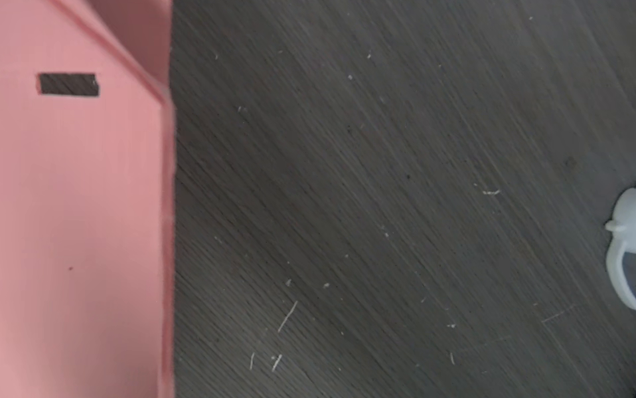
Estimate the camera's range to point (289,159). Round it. The camera is 22 cm from point (289,159).
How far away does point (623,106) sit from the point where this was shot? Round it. About 33 cm from the camera.
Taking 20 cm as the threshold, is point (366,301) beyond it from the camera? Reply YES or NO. YES
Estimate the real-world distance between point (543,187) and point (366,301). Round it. Just about 13 cm.
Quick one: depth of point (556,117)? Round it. 31 cm or so.
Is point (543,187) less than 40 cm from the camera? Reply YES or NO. YES
